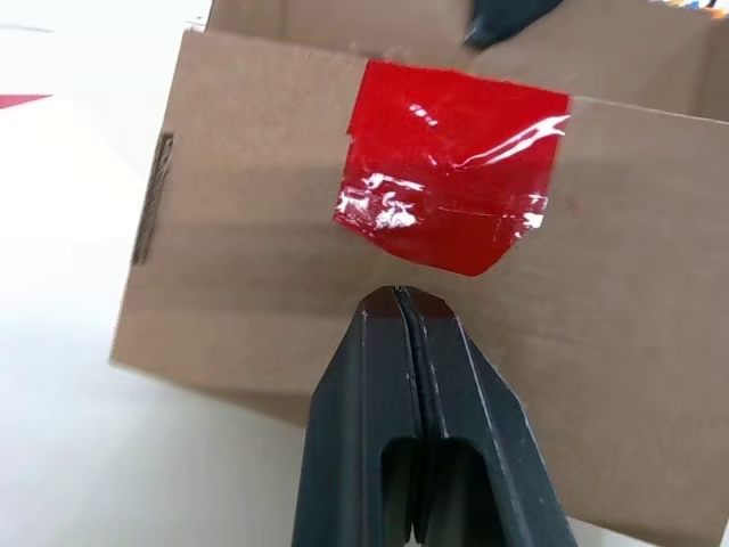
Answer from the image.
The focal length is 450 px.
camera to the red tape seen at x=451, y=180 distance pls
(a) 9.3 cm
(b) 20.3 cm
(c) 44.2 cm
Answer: a
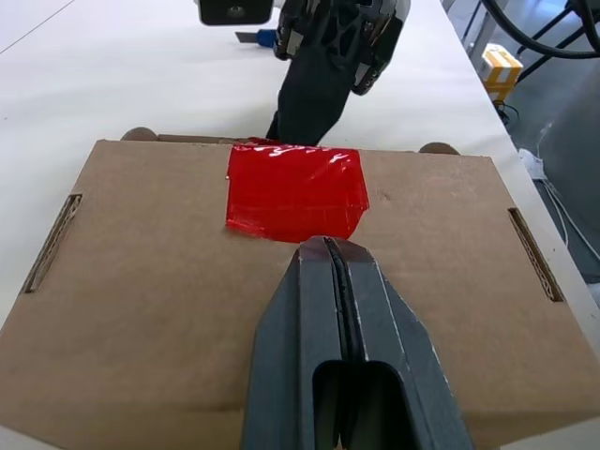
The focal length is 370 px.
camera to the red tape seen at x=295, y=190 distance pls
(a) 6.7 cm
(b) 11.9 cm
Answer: b
